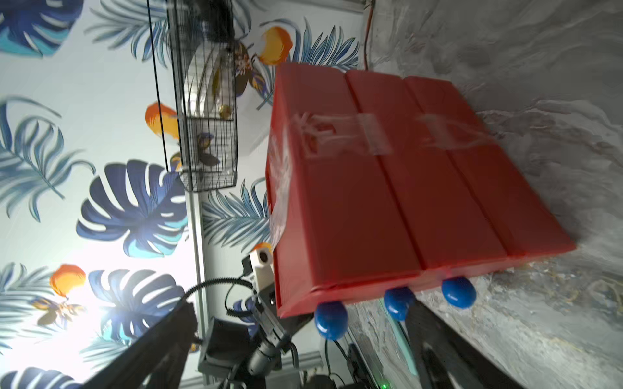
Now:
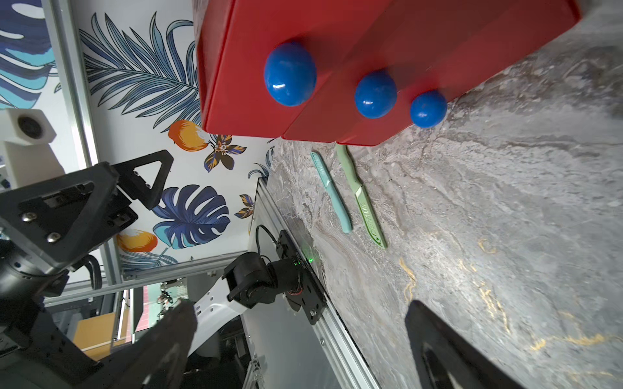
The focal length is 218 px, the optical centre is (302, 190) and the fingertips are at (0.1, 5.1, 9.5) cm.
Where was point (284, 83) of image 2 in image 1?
[326, 329]
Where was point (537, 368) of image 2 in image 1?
out of view
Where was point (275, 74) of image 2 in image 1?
[320, 324]
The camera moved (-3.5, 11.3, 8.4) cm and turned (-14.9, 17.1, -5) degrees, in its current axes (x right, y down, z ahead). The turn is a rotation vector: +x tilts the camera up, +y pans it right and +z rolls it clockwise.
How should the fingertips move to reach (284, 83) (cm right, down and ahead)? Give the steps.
Same point in image 1: (326, 329)
Lens distortion: small, but non-square pixels can throw off triangulation
Depth: about 11.9 cm
Right of the camera: about -1.0 cm
Down from the camera: about -5.4 cm
Offset = (right, down, depth) - fingertips = (-1.0, -5.4, 11.9) - (0.1, 5.1, 9.5) = (-1.1, -10.5, 2.4) cm
Would the fingertips close on that exact spot? no
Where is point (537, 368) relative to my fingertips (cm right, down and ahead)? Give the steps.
Same point in image 1: out of view, so can't triangulate
Depth: about 17.7 cm
Right of the camera: about 19.1 cm
Down from the camera: about 13.5 cm
Offset = (right, down, depth) - fingertips = (19.1, 13.5, 17.7) - (0.1, 5.1, 9.5) = (19.0, 8.4, 8.2) cm
Would the fingertips close on that exact spot? no
